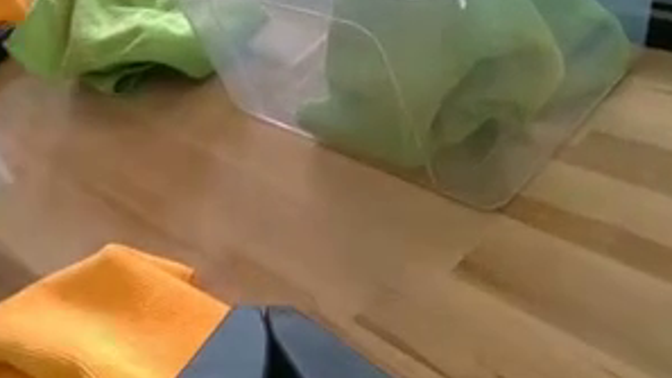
1. What depth does the camera see the point at (102, 363) at, in inches?
approximately 12.0 inches
2. So how far away from us is the point at (132, 193) in this picture, in inches?
approximately 18.7 inches
3. Distance from camera: which is greater, the point at (333, 139) or the point at (639, 279)?
the point at (333, 139)
4. If I'm looking through this camera, how far away is the point at (270, 275), in inches?
approximately 15.6 inches
5. When you look at this photo, can you tell me which of the two, the point at (293, 152) or the point at (514, 132), is positioned farther away from the camera that took it?
the point at (293, 152)
6. What is the direct line distance between the point at (333, 139) and the point at (102, 363), in inches?
approximately 7.9 inches
